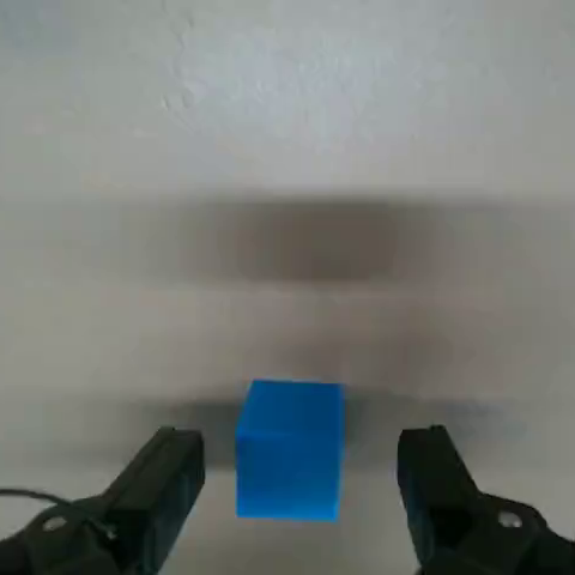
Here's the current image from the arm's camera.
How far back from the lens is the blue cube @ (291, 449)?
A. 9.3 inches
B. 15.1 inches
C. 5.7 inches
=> C
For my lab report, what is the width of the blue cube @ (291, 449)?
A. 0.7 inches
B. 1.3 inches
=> B
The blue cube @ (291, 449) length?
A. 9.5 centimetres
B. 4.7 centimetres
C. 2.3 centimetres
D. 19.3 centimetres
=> B
